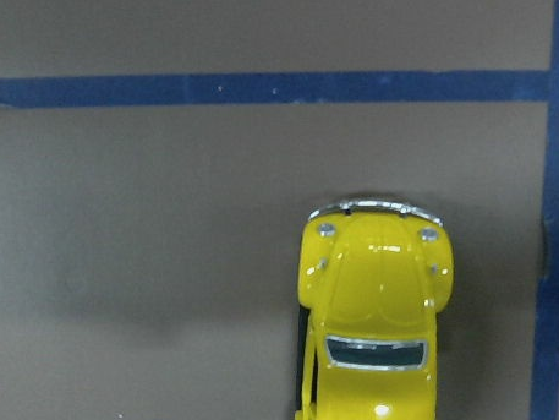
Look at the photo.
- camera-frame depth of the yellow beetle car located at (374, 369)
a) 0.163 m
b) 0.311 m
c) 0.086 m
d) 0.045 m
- a)
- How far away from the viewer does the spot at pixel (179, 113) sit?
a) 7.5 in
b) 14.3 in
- a)
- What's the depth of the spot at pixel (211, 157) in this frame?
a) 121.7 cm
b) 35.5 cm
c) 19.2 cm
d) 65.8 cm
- c)
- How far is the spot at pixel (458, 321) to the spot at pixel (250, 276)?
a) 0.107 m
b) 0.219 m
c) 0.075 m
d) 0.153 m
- c)
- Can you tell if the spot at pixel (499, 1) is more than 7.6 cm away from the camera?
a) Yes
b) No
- a)
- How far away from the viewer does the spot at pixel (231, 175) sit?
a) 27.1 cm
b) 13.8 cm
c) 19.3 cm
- c)
